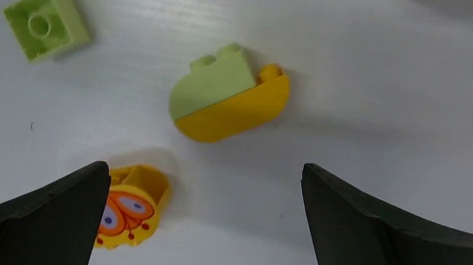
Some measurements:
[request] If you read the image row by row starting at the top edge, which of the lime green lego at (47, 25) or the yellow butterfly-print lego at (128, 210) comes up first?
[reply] the lime green lego
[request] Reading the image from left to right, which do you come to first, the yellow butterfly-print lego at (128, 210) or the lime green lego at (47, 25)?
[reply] the lime green lego
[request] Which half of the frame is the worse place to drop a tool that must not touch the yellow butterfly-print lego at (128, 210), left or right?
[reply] left
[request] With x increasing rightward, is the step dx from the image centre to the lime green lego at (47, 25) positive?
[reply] no
